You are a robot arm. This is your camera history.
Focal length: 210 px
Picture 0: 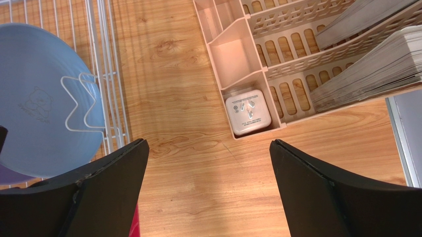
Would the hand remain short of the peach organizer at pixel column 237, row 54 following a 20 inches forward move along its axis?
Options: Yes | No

No

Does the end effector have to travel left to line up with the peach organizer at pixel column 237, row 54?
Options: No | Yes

No

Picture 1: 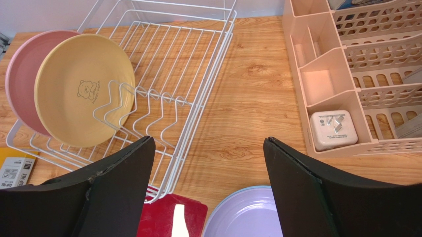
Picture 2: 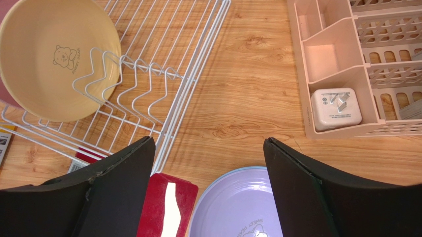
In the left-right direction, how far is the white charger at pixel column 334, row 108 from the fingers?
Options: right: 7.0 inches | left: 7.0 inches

right: 7.0 inches

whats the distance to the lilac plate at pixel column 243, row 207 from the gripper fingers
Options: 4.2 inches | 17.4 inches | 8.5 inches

8.5 inches

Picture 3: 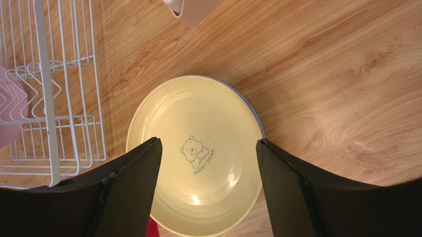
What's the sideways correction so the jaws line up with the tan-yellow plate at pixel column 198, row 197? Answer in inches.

left: 0.5 inches

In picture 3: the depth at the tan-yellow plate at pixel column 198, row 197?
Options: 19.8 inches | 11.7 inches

11.7 inches

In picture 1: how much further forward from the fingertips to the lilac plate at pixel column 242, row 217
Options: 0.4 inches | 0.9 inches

0.4 inches

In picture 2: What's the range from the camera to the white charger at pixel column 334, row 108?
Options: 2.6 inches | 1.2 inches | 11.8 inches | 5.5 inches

11.8 inches

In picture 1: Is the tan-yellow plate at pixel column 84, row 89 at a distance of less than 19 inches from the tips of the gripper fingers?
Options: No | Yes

Yes

